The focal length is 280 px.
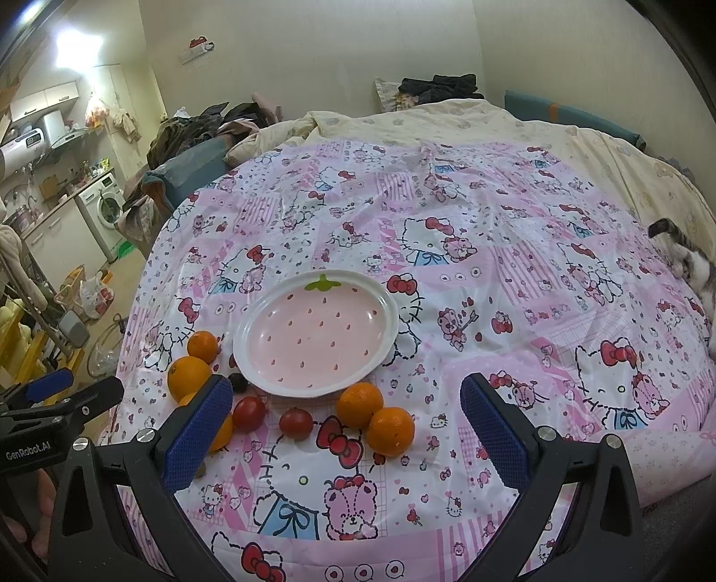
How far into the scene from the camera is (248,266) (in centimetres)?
45.4

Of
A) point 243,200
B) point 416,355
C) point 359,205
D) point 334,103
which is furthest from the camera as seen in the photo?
point 334,103

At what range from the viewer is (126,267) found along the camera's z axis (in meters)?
1.75

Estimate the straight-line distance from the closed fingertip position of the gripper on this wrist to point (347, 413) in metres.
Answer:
0.12

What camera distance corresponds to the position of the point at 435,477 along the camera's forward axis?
17.9cm

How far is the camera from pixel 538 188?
19.48 inches

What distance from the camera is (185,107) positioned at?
45.62 inches

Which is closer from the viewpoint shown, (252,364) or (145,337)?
(252,364)

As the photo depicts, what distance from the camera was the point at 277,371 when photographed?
301mm

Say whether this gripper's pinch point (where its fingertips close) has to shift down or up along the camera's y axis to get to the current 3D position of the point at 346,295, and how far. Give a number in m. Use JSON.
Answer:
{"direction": "up", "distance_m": 0.040}

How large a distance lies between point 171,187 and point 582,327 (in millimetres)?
793

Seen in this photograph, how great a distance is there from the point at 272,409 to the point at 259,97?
1.55 meters

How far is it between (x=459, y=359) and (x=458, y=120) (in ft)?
3.79

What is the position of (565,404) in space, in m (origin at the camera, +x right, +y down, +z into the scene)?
(0.211, 0.102, 0.189)

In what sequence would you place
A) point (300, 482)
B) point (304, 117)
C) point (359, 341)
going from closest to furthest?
point (300, 482) < point (359, 341) < point (304, 117)

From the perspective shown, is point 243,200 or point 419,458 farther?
point 243,200

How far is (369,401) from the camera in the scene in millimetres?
230

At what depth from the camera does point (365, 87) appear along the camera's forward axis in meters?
1.27

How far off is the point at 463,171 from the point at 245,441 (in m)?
0.68

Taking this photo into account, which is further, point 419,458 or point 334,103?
point 334,103

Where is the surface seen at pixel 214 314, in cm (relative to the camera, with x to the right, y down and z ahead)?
(-19.7, 2.5, 37.7)

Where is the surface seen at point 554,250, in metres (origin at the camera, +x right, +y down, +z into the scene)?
(0.319, -0.073, 0.333)

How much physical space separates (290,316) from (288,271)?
0.271ft

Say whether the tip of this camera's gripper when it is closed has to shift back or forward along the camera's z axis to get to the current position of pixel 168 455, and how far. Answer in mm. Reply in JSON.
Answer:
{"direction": "back", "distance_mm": 73}

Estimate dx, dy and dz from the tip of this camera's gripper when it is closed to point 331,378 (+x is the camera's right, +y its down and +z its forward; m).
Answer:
(-0.017, 0.048, 0.155)

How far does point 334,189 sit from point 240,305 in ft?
1.14

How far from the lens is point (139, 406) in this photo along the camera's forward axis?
26.3 centimetres
